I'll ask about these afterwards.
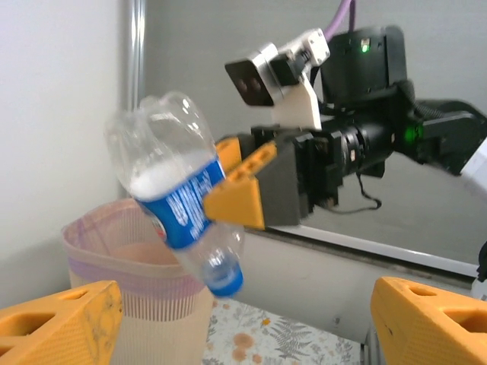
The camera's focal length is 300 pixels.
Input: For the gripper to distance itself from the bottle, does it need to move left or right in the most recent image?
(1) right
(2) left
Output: 1
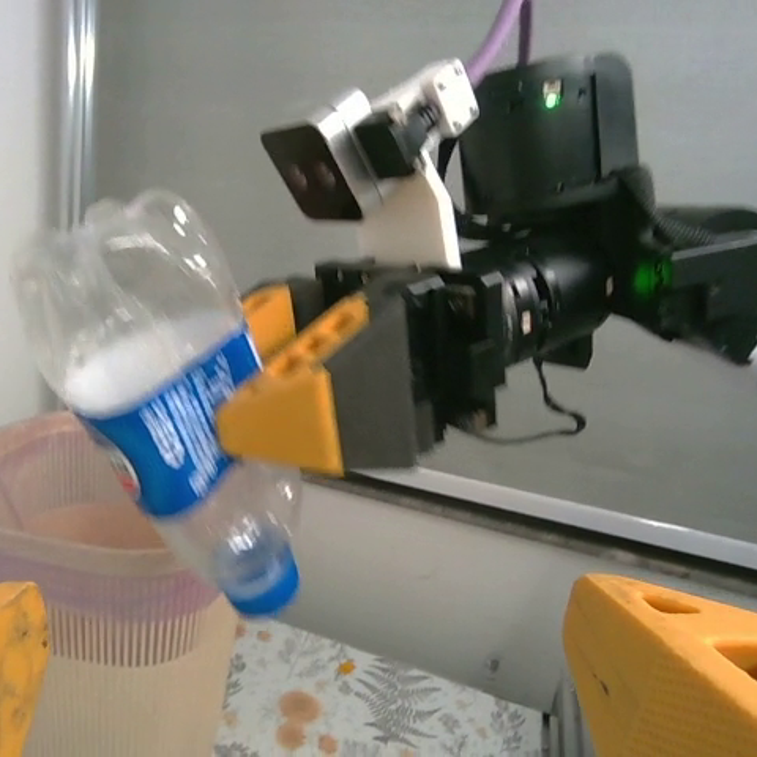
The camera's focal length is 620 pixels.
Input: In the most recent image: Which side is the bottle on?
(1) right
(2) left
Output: 2
